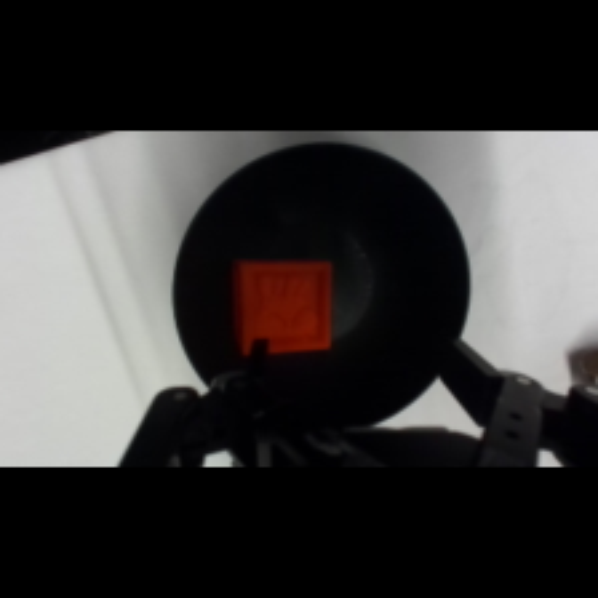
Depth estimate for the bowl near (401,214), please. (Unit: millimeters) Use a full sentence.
The bowl near (401,214) appears at a camera distance of 221 millimeters.
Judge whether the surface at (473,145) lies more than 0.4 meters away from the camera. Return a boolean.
False
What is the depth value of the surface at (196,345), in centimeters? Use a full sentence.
The distance between the lens and the surface at (196,345) is 20.6 centimeters.
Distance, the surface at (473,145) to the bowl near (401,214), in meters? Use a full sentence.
The surface at (473,145) and the bowl near (401,214) sit about 0.083 meters from each other.
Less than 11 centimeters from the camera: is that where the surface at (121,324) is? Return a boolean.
False
